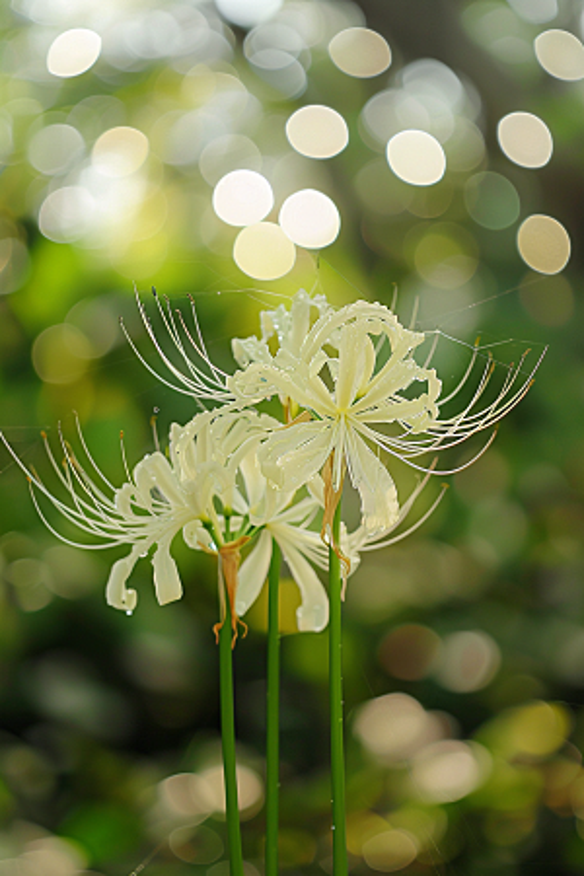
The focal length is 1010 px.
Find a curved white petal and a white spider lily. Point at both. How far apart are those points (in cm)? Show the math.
Curved white petal: at (370, 485), depth ≈ 41.8 cm
White spider lily: at (363, 407), depth ≈ 41.5 cm
Difference in the image plane ≈ 3.2 cm
Depth difference = 41.8 - 41.5 = 0.3 cm
Total distance = sqrt(difference in the image plane^2 + depth difference^2) = sqrt(3.2^2 + 0.3^2) = 3.2 cm
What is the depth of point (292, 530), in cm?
46.5
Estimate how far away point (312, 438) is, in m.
0.41
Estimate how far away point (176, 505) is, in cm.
43.4
